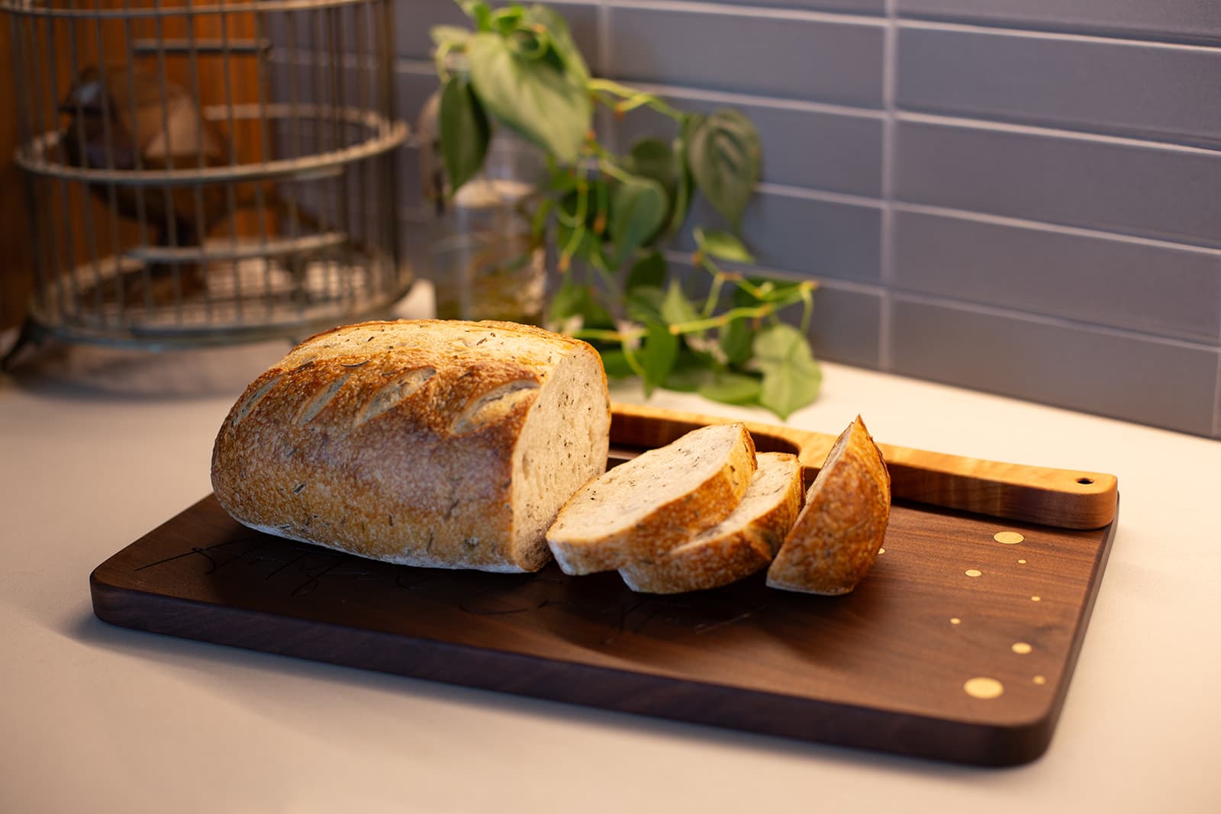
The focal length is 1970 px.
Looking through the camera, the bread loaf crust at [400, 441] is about 881 mm away.
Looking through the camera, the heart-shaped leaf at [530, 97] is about 1135 mm away.
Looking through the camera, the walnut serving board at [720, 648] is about 829 mm away.
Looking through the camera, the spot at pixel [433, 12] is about 1326 mm away.
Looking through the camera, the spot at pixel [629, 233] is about 1182 mm away.
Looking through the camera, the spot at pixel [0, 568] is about 952 mm away.
